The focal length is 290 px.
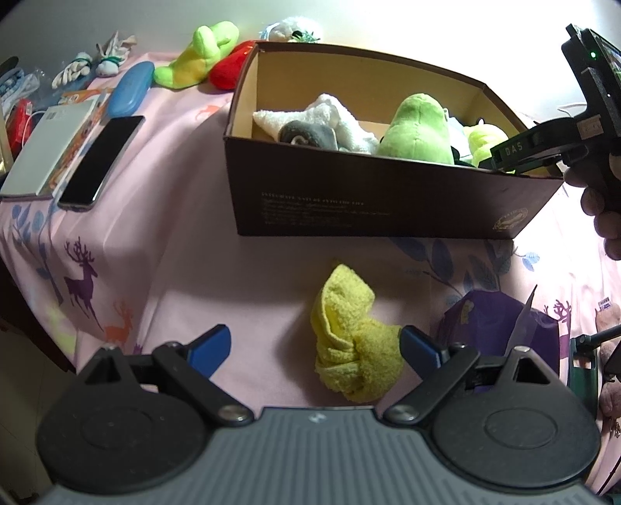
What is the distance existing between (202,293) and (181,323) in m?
0.033

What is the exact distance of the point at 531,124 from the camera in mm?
521

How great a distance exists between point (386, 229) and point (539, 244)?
0.803ft

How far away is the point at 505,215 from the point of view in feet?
0.831

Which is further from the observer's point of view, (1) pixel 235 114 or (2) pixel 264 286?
(2) pixel 264 286

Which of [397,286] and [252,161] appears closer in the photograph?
[252,161]

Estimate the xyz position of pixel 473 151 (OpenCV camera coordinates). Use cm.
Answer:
(17.7, -12.3, 28.5)

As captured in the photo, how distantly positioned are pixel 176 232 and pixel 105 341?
0.192m

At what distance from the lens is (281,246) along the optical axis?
0.870ft

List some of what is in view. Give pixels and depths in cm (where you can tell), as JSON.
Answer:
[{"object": "blue case", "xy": [129, 92], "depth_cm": 34.4}, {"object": "brown cardboard box", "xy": [388, 209], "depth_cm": 23.4}, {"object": "crumpled yellow towel", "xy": [352, 338], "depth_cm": 19.3}, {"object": "white book", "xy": [45, 152]}, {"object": "phone", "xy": [100, 160], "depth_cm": 30.1}]

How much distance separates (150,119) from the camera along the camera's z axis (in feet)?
1.193

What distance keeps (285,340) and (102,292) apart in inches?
9.49

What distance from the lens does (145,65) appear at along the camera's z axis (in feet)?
1.229

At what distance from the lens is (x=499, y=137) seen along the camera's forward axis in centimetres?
25.9

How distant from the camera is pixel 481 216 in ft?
0.827

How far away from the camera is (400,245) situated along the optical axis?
281 millimetres

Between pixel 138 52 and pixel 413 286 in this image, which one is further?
pixel 138 52

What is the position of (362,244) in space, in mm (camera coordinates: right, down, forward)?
(41, -13, 277)
